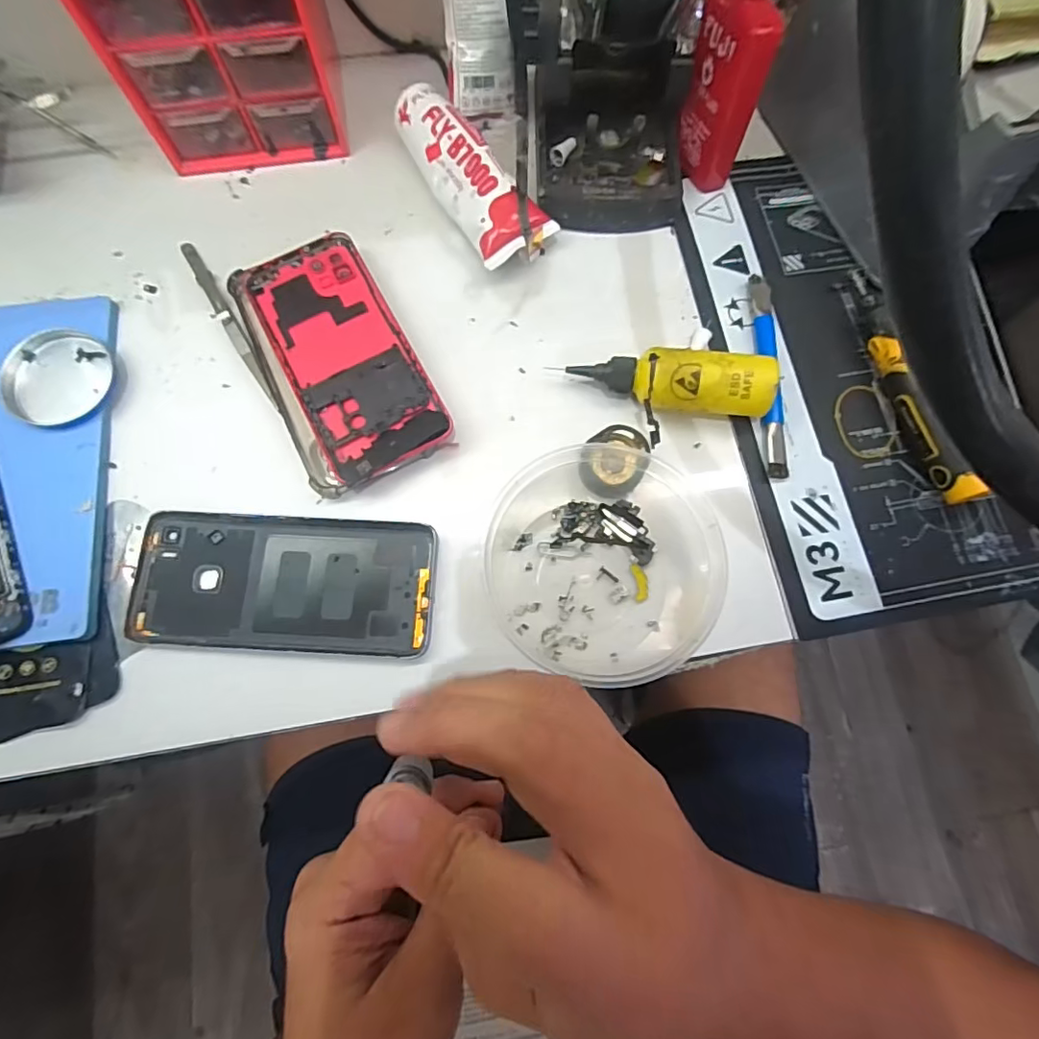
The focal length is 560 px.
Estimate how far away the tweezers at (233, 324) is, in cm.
36.0
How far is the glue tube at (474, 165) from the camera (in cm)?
37.9
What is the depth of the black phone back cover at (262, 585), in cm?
31.5
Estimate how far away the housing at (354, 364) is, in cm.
34.9
